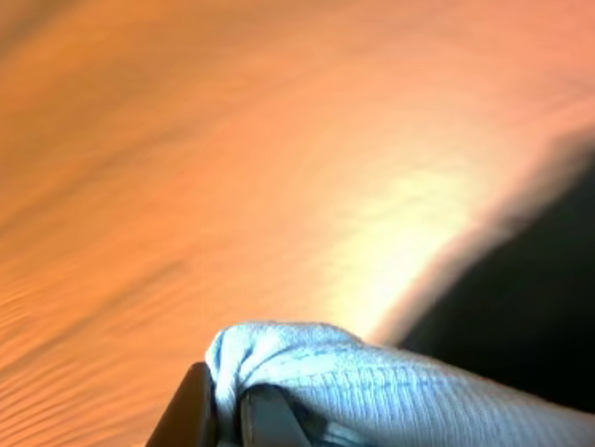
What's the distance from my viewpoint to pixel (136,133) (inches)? 14.8 in from the camera.
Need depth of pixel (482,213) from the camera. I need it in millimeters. About 295 mm.
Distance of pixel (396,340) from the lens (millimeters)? Maybe 307 mm.
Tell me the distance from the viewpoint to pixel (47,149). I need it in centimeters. Approximately 40.7 cm.
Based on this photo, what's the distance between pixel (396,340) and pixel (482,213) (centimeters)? Approximately 8.5 cm.
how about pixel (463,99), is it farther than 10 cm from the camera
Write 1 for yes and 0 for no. 1
